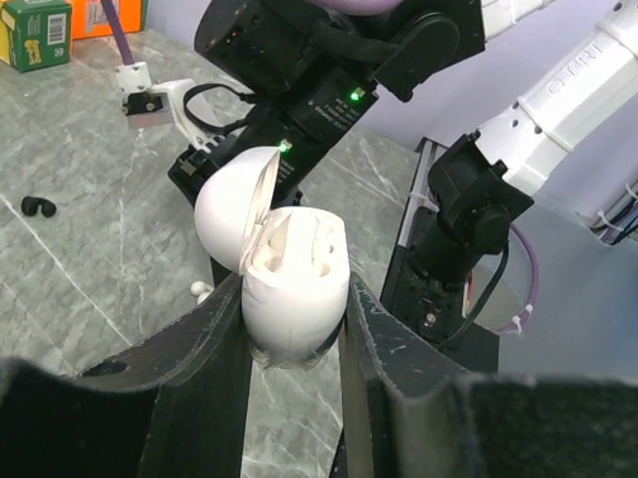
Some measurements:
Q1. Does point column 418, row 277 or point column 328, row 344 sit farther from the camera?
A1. I think point column 418, row 277.

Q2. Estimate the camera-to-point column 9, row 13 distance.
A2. Maybe 51.0cm.

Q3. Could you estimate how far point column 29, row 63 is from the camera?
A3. Approximately 55.3cm.

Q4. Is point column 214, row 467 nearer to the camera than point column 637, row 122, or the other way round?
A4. Point column 214, row 467, it seems.

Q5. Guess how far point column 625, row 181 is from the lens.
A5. 69.9cm or so.

